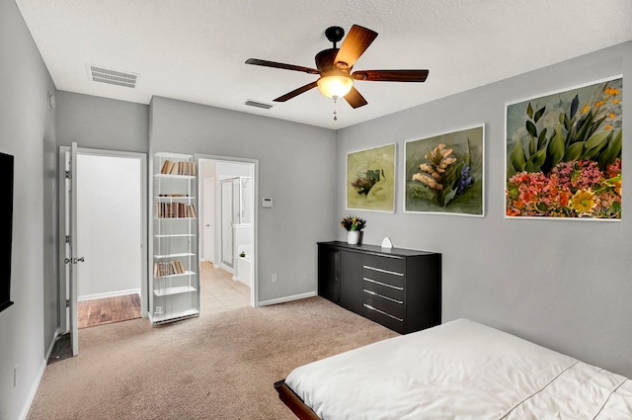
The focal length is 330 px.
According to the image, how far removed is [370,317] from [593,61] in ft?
11.1

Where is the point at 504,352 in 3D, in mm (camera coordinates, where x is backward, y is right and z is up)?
(-2225, 1262, -954)

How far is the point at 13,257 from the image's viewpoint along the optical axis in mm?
2061

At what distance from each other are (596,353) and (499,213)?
1371mm

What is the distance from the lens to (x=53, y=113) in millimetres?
3580

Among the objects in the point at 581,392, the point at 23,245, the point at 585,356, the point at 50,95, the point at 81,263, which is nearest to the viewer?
the point at 581,392

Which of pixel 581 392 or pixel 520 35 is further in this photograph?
pixel 520 35

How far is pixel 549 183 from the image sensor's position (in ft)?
9.77

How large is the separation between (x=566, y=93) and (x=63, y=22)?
4.01 metres

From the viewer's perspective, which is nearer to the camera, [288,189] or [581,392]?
[581,392]

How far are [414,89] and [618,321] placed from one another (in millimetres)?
2728

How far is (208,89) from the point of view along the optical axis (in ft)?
12.2

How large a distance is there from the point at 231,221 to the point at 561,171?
6.09m

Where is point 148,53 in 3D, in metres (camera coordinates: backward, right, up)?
(-2.84, -1.43, 1.34)

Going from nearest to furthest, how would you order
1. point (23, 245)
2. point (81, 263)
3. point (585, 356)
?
point (23, 245), point (585, 356), point (81, 263)

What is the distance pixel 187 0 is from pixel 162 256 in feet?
9.53

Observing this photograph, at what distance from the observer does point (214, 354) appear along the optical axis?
3242 mm

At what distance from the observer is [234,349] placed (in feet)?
11.0

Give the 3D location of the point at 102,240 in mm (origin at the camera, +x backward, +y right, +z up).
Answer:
(-5246, -3383, -484)

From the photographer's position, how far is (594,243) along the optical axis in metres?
2.70

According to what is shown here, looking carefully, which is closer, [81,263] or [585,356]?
[585,356]

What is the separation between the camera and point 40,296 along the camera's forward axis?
9.50 feet

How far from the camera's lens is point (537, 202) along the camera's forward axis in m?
3.05
